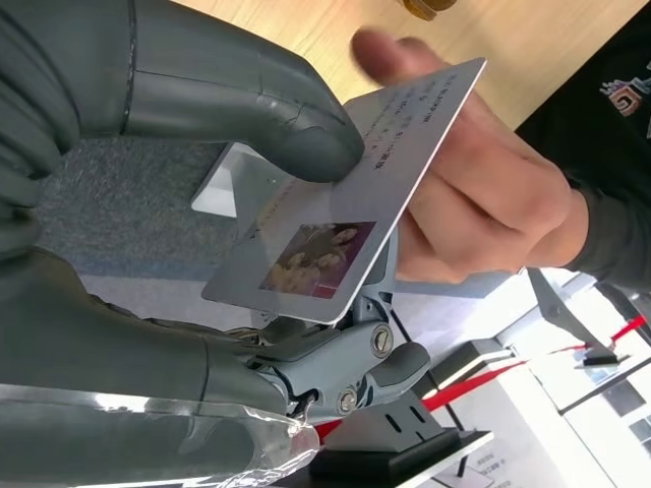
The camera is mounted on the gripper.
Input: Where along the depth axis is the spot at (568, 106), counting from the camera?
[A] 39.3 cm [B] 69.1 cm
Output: B
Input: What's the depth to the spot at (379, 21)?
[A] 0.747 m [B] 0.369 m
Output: B
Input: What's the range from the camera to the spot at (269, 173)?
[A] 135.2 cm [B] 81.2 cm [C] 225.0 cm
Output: A
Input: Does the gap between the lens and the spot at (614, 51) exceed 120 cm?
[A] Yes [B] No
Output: B
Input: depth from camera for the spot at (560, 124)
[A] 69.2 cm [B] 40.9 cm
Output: A
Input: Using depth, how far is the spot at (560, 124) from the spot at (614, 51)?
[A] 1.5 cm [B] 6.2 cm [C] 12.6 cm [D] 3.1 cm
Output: C
